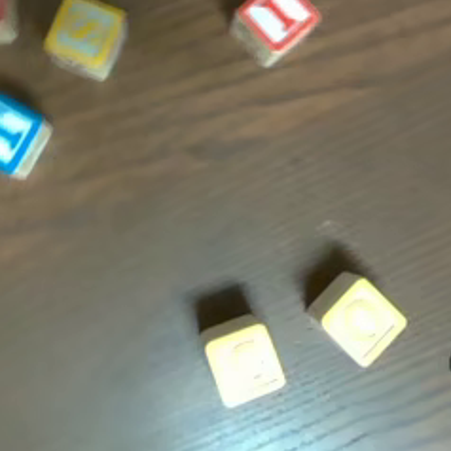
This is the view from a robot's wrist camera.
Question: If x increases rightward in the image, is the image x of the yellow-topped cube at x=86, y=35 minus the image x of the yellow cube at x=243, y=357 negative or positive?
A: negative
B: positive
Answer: A

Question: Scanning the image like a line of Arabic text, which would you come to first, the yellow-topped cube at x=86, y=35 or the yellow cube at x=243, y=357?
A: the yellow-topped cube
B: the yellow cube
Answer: B

